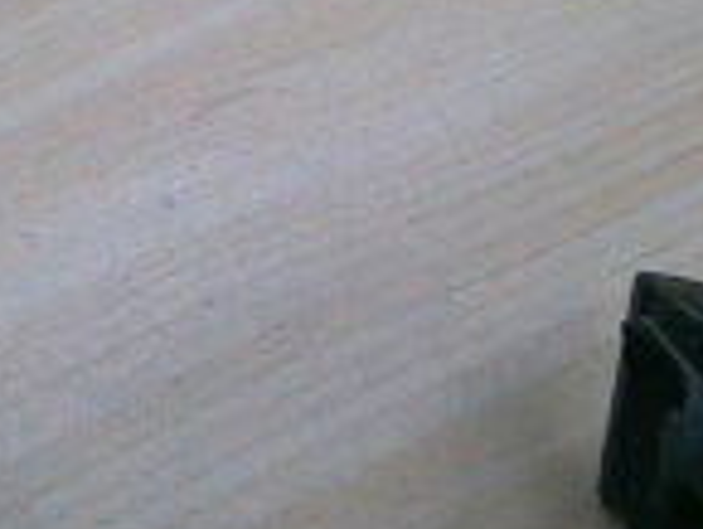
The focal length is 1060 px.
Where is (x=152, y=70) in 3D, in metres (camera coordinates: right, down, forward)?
(-0.024, -0.024, 0.126)

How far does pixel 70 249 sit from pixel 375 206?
35mm

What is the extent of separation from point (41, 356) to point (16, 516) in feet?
0.056

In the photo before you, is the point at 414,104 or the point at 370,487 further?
the point at 414,104

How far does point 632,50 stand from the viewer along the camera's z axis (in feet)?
0.460

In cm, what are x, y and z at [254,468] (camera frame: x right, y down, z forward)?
(-1.0, 2.0, 10.4)

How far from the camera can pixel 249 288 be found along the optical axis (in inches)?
4.49

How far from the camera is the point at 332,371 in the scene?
0.365 feet

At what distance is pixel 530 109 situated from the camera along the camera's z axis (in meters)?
0.133

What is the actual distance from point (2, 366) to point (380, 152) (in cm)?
5.0

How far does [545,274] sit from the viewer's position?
0.399 feet

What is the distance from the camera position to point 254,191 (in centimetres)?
12.0

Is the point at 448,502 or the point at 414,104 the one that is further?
the point at 414,104

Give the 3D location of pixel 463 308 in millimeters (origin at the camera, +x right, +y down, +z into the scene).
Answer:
(11, 5, 118)

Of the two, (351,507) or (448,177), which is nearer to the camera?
(351,507)

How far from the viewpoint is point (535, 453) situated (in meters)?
0.111

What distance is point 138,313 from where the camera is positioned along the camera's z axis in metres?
0.110

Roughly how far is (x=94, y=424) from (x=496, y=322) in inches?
1.73

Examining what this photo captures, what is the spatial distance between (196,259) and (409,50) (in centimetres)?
4.0

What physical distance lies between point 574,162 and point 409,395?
3.7 cm

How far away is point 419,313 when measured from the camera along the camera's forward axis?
11.6cm
